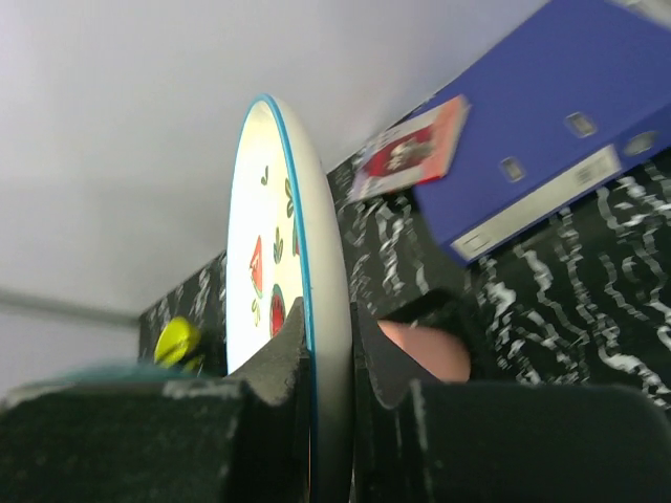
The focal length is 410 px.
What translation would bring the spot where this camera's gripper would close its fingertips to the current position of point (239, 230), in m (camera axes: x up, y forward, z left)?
(0.035, 0.101, 0.059)

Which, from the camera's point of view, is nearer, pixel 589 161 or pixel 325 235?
pixel 325 235

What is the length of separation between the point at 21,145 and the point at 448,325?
2.126ft

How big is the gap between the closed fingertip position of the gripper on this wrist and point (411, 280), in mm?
452

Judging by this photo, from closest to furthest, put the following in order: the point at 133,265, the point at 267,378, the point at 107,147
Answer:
the point at 267,378, the point at 107,147, the point at 133,265

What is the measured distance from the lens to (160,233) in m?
0.81

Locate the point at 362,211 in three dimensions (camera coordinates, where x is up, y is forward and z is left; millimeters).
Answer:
(75, 687, -38)

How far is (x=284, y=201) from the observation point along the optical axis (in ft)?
0.67

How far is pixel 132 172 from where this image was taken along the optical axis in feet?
2.19

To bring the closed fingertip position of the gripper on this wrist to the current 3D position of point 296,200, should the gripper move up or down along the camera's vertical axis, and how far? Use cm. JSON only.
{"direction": "up", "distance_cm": 3.5}

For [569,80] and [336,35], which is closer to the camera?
[569,80]

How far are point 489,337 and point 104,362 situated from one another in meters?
0.87

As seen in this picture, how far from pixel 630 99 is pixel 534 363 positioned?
0.29 meters

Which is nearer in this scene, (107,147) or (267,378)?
(267,378)

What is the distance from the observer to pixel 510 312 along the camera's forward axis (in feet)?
1.61

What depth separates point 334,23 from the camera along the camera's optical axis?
0.54 m

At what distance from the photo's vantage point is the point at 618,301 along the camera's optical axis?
1.393 feet

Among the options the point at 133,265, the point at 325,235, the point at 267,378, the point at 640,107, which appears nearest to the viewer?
the point at 267,378

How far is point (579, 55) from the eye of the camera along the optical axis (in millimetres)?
481

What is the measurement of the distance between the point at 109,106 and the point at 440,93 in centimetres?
48.6

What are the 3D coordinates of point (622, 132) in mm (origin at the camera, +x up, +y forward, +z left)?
(123, 405, -282)

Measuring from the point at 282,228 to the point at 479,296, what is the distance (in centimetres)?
37.6

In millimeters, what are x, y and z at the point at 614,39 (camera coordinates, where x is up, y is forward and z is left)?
(243, 455, -309)

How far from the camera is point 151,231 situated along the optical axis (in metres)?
0.80

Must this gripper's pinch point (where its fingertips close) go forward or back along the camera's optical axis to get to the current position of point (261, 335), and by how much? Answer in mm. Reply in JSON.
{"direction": "forward", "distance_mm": 101}

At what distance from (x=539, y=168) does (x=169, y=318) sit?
84.2 centimetres

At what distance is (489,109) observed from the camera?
543mm
